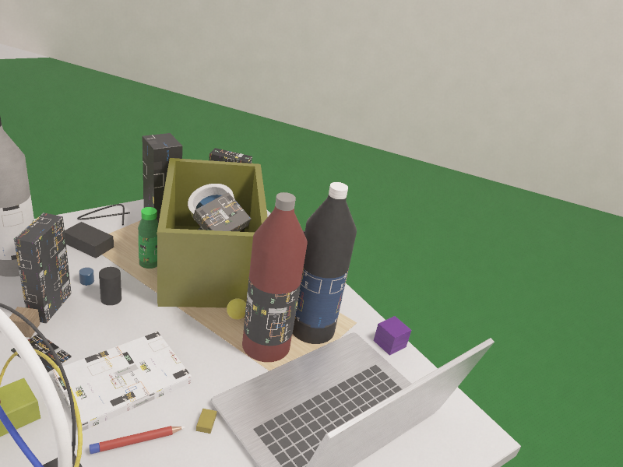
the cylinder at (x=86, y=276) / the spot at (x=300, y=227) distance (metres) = 0.47
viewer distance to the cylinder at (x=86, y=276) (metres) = 1.09
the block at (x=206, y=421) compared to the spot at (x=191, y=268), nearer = block at (x=206, y=421)
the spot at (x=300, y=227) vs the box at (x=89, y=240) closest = spot at (x=300, y=227)
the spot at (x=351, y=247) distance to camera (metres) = 0.96
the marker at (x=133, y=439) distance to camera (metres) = 0.81
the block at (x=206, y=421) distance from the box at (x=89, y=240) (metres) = 0.52
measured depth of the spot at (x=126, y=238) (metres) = 1.25
